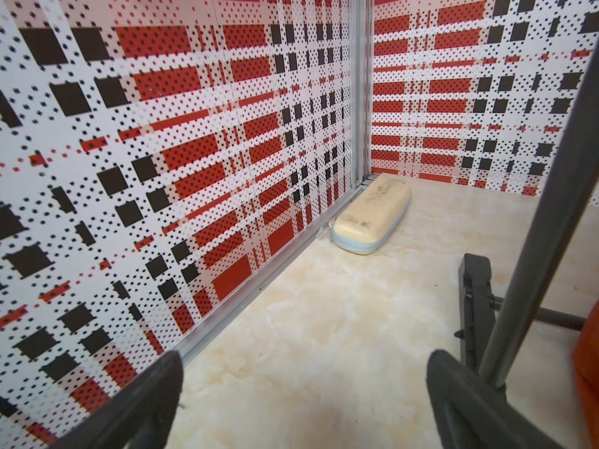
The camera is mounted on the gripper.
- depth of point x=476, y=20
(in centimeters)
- It's roughly 39.9 cm from the lens.
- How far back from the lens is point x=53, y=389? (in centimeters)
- Approximately 23.8 cm.
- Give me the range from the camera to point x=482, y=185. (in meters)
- Somewhere near 0.510 m.
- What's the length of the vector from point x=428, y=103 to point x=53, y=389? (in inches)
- approx 26.0 in
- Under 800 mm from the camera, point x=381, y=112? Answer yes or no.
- Yes.
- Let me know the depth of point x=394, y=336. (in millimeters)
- It's 260 mm away.
